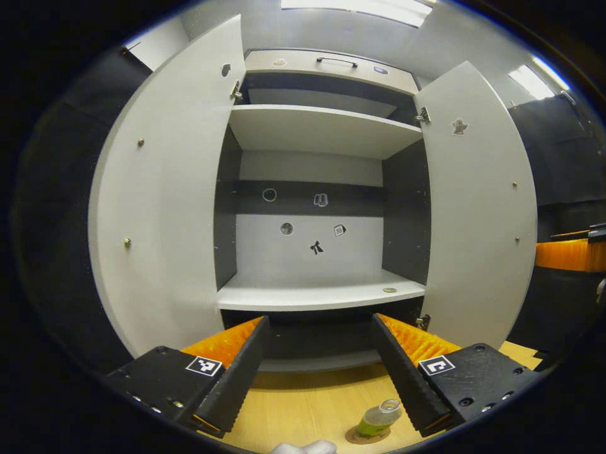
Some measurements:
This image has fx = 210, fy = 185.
The camera is separated from the point at (375, 122) by 40.0 cm.
The point at (367, 265) sits 66.3 cm from the camera.
Measured from the camera, the point at (494, 235) is 22.3 cm away.
The distance from the camera to the point at (288, 330) comes out to 54.4 cm.
Looking at the point at (362, 210) and the point at (166, 294), the camera sits closer to the point at (166, 294).
The depth of the point at (307, 292) is 43.6 cm.
